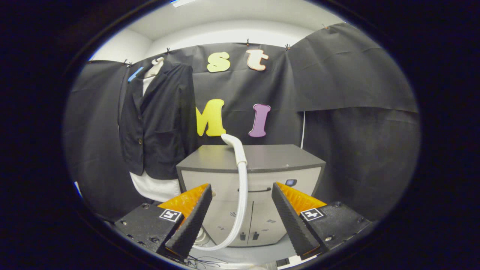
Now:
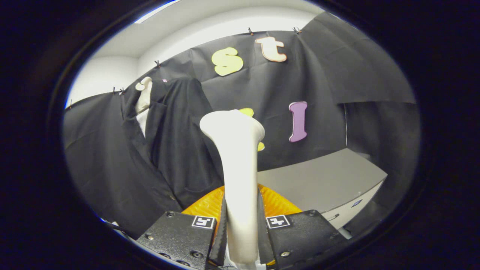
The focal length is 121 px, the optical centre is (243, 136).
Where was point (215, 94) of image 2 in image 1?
[200, 84]
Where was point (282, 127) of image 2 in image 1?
[244, 121]
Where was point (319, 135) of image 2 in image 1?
[277, 136]
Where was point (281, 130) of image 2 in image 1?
[242, 123]
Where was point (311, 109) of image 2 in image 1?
[273, 114]
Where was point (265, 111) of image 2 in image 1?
[233, 105]
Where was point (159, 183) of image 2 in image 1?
[137, 129]
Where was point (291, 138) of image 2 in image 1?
[250, 133]
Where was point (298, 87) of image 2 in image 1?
[266, 93]
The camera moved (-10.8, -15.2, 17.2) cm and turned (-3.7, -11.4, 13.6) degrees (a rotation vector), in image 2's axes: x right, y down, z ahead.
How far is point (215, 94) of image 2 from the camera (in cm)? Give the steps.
In image 1: (200, 84)
Lens distortion: too large to triangulate
Depth ≈ 71.5 cm
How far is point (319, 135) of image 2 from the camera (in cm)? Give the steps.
In image 1: (277, 136)
Lens distortion: too large to triangulate
Depth ≈ 75.5 cm
